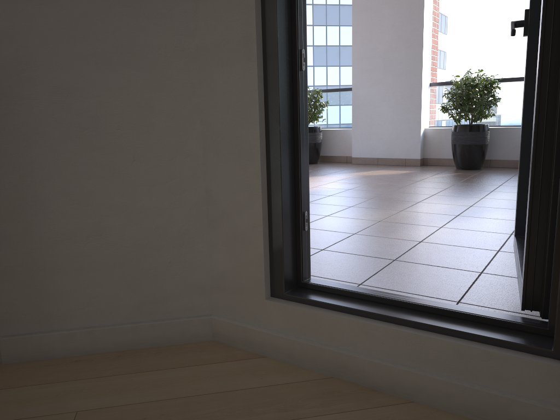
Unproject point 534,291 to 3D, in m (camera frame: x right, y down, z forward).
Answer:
(0.71, 0.23, 1.35)

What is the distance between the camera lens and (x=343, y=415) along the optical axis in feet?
4.32

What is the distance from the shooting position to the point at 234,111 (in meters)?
1.56

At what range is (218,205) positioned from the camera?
167 cm

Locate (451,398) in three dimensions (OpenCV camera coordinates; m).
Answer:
(0.46, 0.51, 1.31)

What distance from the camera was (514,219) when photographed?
3.19m

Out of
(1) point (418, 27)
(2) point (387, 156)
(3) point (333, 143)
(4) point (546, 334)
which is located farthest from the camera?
(3) point (333, 143)

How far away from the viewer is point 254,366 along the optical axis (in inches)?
62.7

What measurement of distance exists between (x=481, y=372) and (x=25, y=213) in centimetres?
146

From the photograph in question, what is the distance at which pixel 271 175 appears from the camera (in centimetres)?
156

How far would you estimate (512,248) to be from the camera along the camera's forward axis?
2.52 metres

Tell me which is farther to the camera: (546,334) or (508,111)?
(508,111)

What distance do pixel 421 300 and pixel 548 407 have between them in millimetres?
439

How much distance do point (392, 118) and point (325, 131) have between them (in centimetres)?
114

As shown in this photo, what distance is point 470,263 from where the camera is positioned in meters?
2.29

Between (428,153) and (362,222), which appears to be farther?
(428,153)

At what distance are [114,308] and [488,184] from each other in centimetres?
408

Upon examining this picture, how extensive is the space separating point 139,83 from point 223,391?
3.31 feet

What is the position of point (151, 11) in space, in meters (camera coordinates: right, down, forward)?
(-0.41, -0.64, 1.56)

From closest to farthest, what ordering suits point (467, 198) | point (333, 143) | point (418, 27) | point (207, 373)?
point (207, 373) → point (467, 198) → point (418, 27) → point (333, 143)

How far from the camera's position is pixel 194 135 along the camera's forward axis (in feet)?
5.42

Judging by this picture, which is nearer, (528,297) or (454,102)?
(528,297)

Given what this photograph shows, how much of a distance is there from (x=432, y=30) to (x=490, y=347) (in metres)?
6.09
